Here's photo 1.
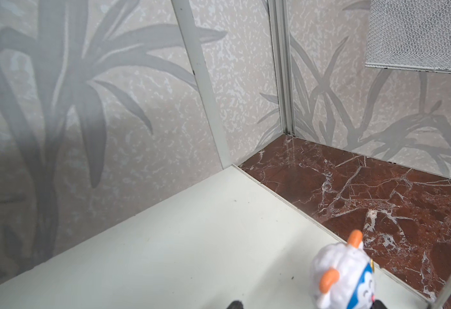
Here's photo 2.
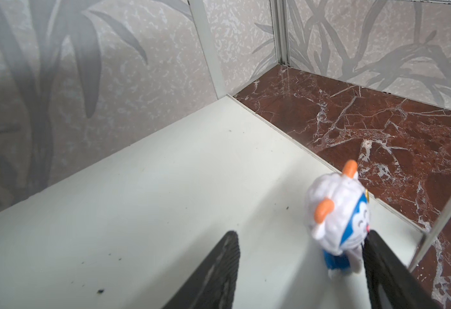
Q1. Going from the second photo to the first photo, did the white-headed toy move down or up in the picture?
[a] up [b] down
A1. b

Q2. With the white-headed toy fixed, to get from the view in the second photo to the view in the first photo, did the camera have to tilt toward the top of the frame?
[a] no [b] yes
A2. b

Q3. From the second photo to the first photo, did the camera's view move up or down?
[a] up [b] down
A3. a

